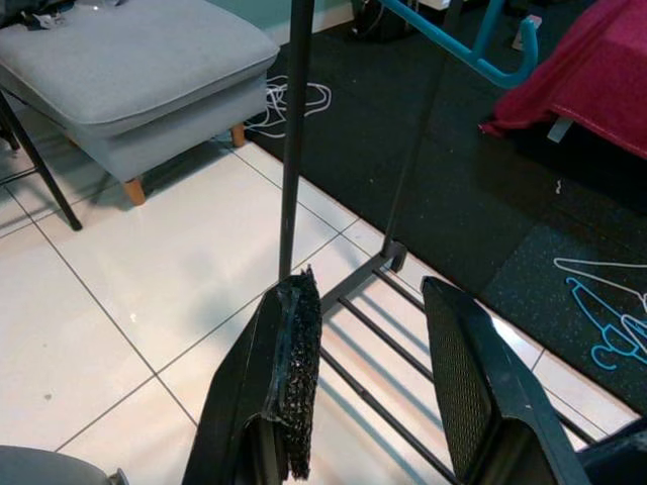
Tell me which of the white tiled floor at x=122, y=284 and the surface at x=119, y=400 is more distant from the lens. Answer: It would be the white tiled floor at x=122, y=284.
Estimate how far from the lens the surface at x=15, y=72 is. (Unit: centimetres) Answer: About 84.4 centimetres from the camera.
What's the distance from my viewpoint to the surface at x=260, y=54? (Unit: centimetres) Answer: Maybe 96.0 centimetres.
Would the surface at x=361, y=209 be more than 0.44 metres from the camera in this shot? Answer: Yes
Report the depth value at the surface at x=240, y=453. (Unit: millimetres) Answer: The depth is 61 millimetres.
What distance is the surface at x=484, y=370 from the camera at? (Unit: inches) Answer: The surface at x=484, y=370 sits about 2.8 inches away.
